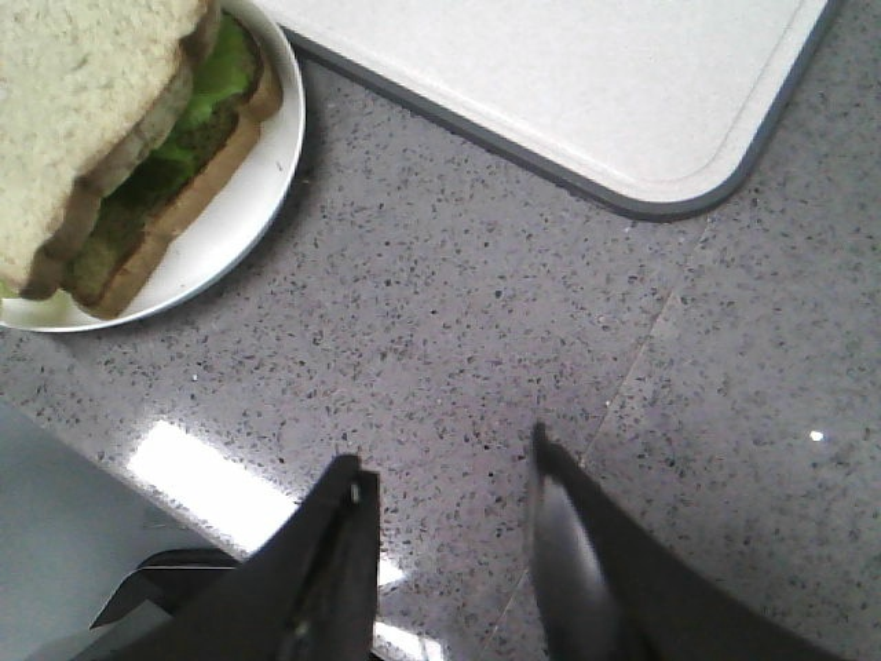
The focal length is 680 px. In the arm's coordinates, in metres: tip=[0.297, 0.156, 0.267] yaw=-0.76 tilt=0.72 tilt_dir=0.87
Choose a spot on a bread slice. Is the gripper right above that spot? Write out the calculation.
Bread slice: pixel (97, 72)
Going straight down, the gripper lands at: (474, 540)
Error right in the image ~ -0.128 m
Error up in the image ~ 0.161 m
Image right, in the arm's axes = (cos(yaw), sin(yaw)) = (cos(-0.76), sin(-0.76)) = (0.725, -0.689)
Image up, in the arm's axes = (-sin(yaw), cos(yaw)) = (0.689, 0.725)
Move = error right * image right + error up * image up = -0.128 * (0.725, -0.689) + 0.161 * (0.689, 0.725) = (0.018, 0.205) m
New position = tip + move = (0.297, 0.156) + (0.018, 0.205) = (0.315, 0.361) m
Distance to move = sqrt(0.018**2 + 0.205**2) = 0.206 m
Lined up (within 0.02 m)? 0.206 >= 0.02, so no
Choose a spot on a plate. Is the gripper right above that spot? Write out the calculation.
Plate: pixel (230, 226)
Going straight down, the gripper lands at: (474, 540)
Error right in the image ~ -0.098 m
Error up in the image ~ 0.129 m
Image right, in the arm's axes = (cos(yaw), sin(yaw)) = (cos(-0.76), sin(-0.76)) = (0.725, -0.689)
Image up, in the arm's axes = (-sin(yaw), cos(yaw)) = (0.689, 0.725)
Move = error right * image right + error up * image up = -0.098 * (0.725, -0.689) + 0.129 * (0.689, 0.725) = (0.018, 0.161) m
New position = tip + move = (0.297, 0.156) + (0.018, 0.161) = (0.315, 0.317) m
Distance to move = sqrt(0.018**2 + 0.161**2) = 0.162 m
Lined up (within 0.02 m)? 0.162 >= 0.02, so no
